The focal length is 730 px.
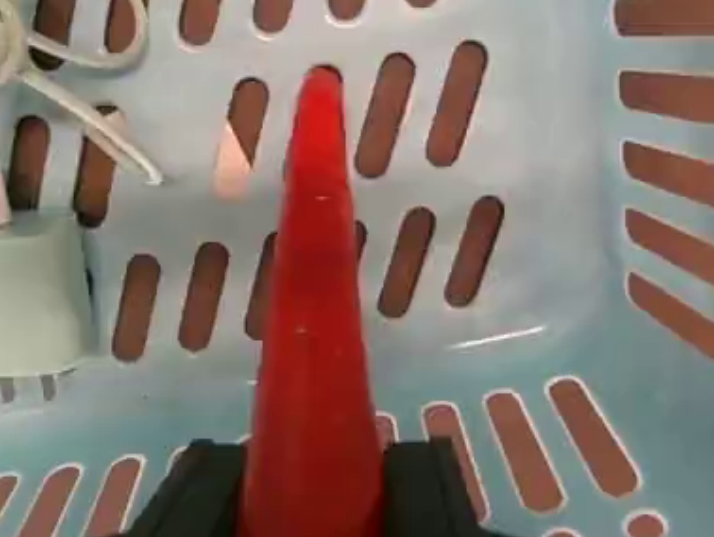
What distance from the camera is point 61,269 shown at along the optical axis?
0.676 feet

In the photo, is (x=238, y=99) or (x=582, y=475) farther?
(x=238, y=99)

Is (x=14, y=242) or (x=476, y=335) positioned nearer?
(x=14, y=242)

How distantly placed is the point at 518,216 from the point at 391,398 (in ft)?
0.229

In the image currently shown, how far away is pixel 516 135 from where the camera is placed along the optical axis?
0.222 meters

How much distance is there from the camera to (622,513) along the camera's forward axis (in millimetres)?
170

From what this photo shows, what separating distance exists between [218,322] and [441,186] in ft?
0.274

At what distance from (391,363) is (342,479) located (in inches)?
4.77

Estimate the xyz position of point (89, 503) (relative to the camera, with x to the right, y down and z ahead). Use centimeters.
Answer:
(-7.6, 6.7, 21.0)

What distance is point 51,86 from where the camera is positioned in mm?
204

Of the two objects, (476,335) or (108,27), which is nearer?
(108,27)

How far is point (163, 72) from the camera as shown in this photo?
213mm

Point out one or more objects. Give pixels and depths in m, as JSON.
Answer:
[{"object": "toy carrot", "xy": [308, 348], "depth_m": 0.139}]

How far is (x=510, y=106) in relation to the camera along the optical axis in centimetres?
22.0

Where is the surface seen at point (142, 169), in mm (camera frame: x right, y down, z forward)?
(-65, -30, 221)

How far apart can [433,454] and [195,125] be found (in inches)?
5.11

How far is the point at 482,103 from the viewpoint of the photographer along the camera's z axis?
8.62 inches

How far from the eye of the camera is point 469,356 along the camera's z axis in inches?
9.42
